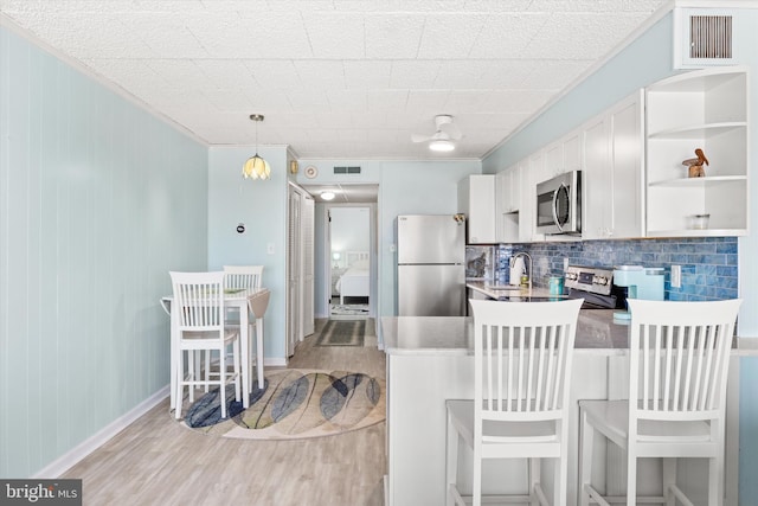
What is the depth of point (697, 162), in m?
2.020
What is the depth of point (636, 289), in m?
2.391
